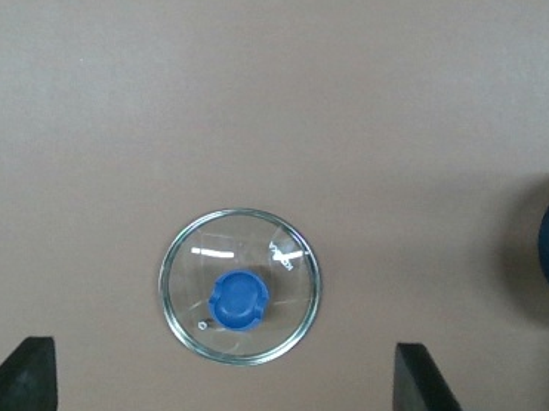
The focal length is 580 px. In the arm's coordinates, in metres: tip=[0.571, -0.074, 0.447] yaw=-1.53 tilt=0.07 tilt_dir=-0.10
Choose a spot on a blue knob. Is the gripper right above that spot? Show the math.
Blue knob: pixel (238, 299)
Where the gripper would land: (249, 207)
Offset right in the image ≈ -0.011 m
Offset up in the image ≈ -0.083 m
Image right, in the arm's axes = (cos(yaw), sin(yaw)) = (cos(-1.53), sin(-1.53)) = (0.041, -0.999)
Image up, in the arm's axes = (-sin(yaw), cos(yaw)) = (0.999, 0.041)
Move = offset right × image right + offset up × image up = -0.011 × (0.041, -0.999) + (-0.083) × (0.999, 0.041) = (-0.083, 0.008) m
Goal = tip + move = (0.571, -0.074) + (-0.083, 0.008) = (0.488, -0.066) m
Distance to move = √((-0.083)² + 0.008²) = 0.083 m
Lined up (within 0.02 m)? 0.083 ≥ 0.02, so no
